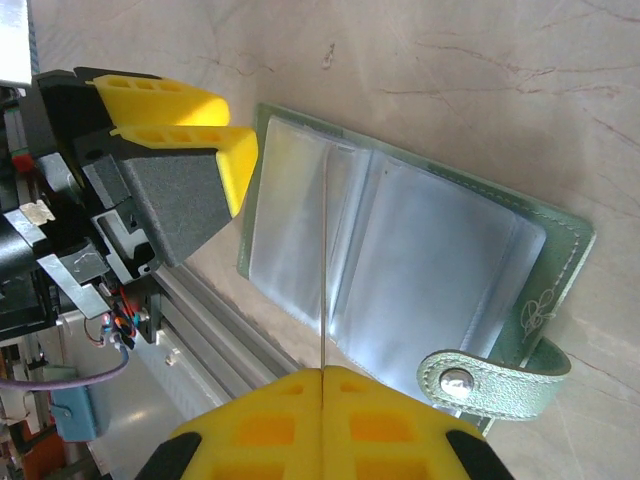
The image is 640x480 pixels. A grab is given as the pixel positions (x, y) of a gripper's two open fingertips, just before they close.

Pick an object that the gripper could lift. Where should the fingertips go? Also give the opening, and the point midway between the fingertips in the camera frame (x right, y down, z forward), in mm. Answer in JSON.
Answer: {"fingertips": [[486, 420], [513, 308]], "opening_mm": 44, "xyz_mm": [60, 42, 128]}

